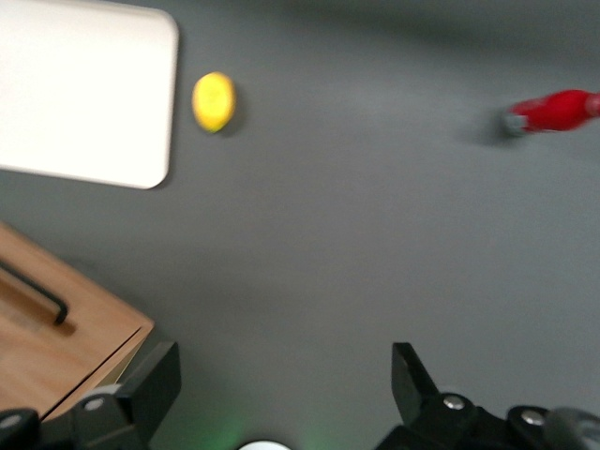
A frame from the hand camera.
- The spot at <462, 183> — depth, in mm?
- Around 595 mm
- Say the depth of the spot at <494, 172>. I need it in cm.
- Around 59.2 cm
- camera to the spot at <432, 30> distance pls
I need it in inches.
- Around 21.8 in
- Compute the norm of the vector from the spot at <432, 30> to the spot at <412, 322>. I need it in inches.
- Around 19.0 in
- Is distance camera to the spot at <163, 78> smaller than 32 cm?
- No
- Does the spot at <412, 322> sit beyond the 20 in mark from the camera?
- Yes
